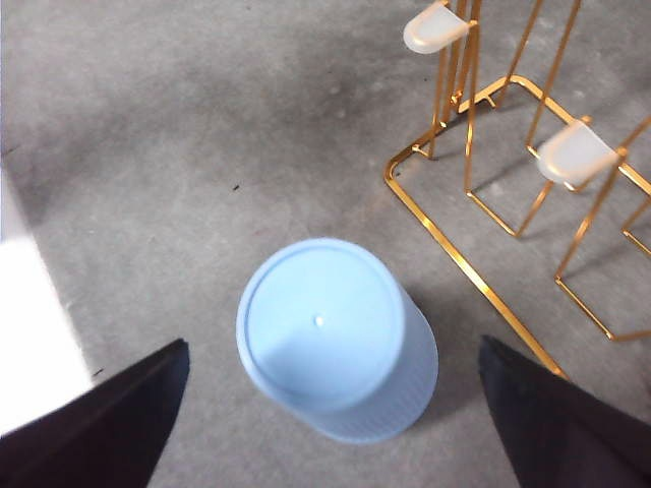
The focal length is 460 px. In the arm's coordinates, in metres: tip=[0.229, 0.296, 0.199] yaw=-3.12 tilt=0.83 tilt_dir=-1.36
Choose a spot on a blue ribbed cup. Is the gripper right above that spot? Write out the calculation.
Blue ribbed cup: at (338, 346)
Where the gripper would land: (357, 375)
Offset right in the picture ~ -0.007 m
Offset up in the picture ~ 0.010 m
Picture right, in the arm's axes = (cos(yaw), sin(yaw)) = (cos(-3.12), sin(-3.12)) = (-1.000, -0.022)
Picture up, in the arm's axes = (-sin(yaw), cos(yaw)) = (0.022, -1.000)
Move = offset right * picture right + offset up * picture up = -0.007 * (-1.000, -0.022) + 0.010 * (0.022, -1.000) = (0.007, -0.010) m
Target = tip + move = (0.229, 0.296) + (0.007, -0.010) = (0.236, 0.286) m
Distance to move = sqrt(0.007**2 + (-0.010)**2) = 0.012 m
Lined up (within 0.02 m)? 0.012 < 0.02, so yes
